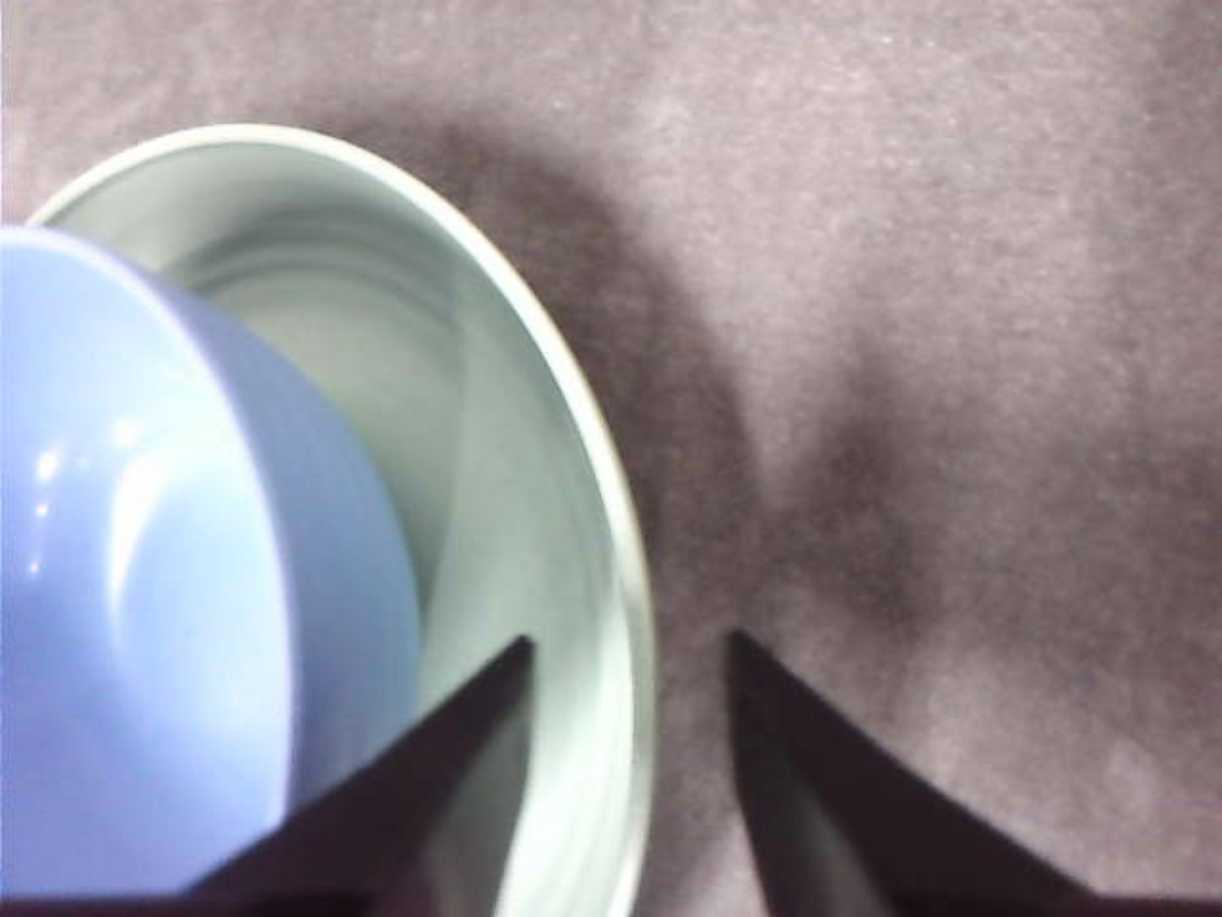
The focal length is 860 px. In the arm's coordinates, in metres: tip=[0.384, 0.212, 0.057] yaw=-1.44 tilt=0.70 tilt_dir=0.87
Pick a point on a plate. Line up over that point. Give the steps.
Plate: at (518, 478)
Where the gripper would land: (646, 660)
Gap right in the image ≈ -0.031 m
Gap up in the image ≈ 0.028 m
Image right, in the arm's axes = (cos(yaw), sin(yaw)) = (cos(-1.44), sin(-1.44)) = (0.130, -0.991)
Image up, in the arm's axes = (-sin(yaw), cos(yaw)) = (0.991, 0.130)
Move = gap right · image right + gap up · image up = -0.031 · (0.130, -0.991) + 0.028 · (0.991, 0.130) = (0.024, 0.034) m
Goal = tip + move = (0.384, 0.212) + (0.024, 0.034) = (0.408, 0.246) m
Length of the move = √(0.024² + 0.034²) = 0.042 m
Lined up already (within 0.02 m)? 0.042 ≥ 0.02, so no
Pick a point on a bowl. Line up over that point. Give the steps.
Bowl: at (155, 631)
Where the gripper would land: (646, 660)
Gap right in the image ≈ -0.112 m
Gap up in the image ≈ -0.001 m
Image right, in the arm's axes = (cos(yaw), sin(yaw)) = (cos(-1.44), sin(-1.44)) = (0.130, -0.991)
Image up, in the arm's axes = (-sin(yaw), cos(yaw)) = (0.991, 0.130)
Move = gap right · image right + gap up · image up = -0.112 · (0.130, -0.991) + (-0.001) · (0.991, 0.130) = (-0.016, 0.111) m
Goal = tip + move = (0.384, 0.212) + (-0.016, 0.111) = (0.368, 0.323) m
Length of the move = √((-0.016)² + 0.111²) = 0.112 m
Lined up already (within 0.02 m)? 0.112 ≥ 0.02, so no
